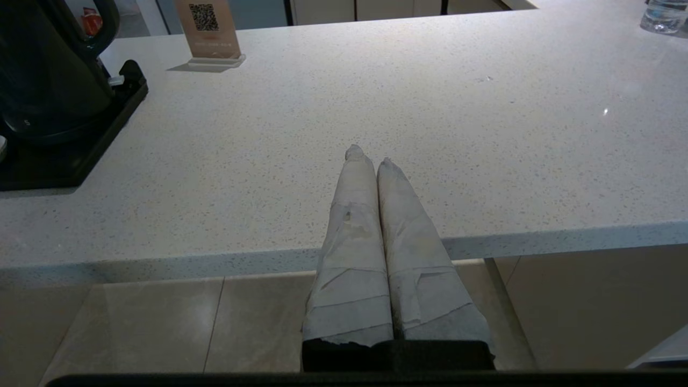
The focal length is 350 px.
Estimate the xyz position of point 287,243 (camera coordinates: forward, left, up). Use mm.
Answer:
(322, 53, -44)

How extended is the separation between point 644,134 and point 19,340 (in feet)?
5.083

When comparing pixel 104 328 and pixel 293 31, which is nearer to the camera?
pixel 293 31

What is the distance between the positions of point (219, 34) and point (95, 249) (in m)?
0.418

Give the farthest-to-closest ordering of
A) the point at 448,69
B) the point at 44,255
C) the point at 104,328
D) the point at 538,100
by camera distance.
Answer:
1. the point at 104,328
2. the point at 448,69
3. the point at 538,100
4. the point at 44,255

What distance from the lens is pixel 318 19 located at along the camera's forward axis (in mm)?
1726

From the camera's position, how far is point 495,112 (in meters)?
0.447

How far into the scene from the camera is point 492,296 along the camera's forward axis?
1.177 meters

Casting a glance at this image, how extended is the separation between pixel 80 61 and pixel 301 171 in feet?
1.077

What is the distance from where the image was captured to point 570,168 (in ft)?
1.202

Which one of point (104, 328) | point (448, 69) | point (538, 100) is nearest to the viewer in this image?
point (538, 100)

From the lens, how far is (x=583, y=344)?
2.580 ft

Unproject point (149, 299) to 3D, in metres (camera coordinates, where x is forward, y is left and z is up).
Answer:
(1.233, 0.703, -0.371)

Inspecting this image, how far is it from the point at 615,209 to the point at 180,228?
1.379 feet

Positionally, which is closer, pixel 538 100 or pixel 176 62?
pixel 538 100

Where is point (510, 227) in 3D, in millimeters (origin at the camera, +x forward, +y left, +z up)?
(318, -152, -29)

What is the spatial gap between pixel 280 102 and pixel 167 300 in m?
1.033

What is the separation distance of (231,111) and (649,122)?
21.22 inches

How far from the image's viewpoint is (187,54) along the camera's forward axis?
0.650 meters

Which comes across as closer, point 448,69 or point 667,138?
point 667,138

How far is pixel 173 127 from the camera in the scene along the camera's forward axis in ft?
1.566

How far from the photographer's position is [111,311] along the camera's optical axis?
1208 millimetres

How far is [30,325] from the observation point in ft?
3.504
